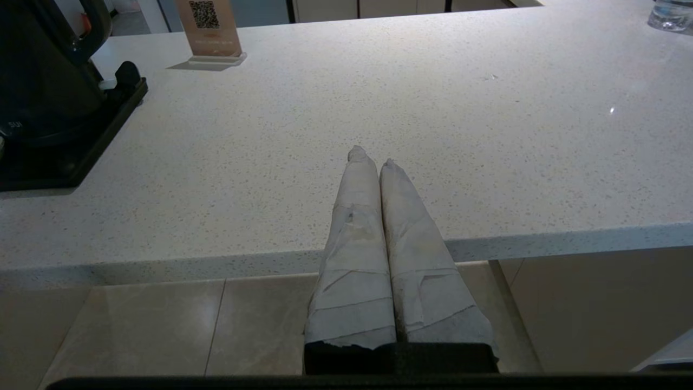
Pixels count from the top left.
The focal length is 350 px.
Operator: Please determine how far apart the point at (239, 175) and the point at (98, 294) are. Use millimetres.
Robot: around 1228 millimetres
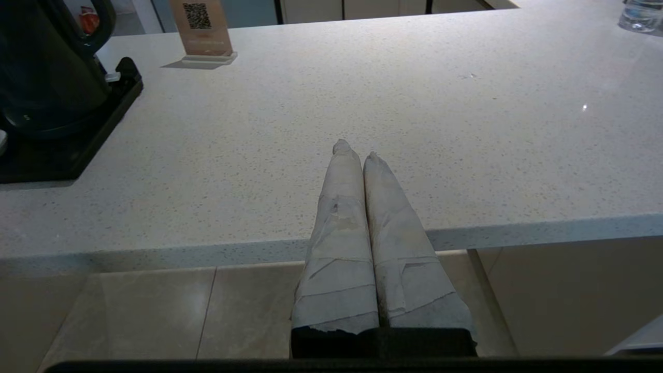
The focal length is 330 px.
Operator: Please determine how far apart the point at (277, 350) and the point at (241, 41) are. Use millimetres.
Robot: around 896 millimetres
